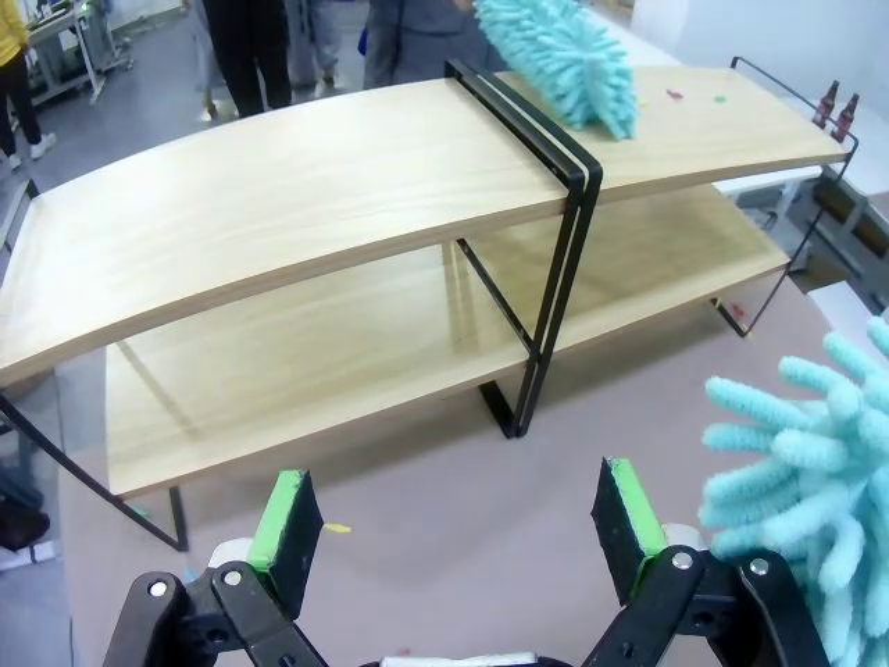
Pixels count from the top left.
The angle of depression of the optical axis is 53°.
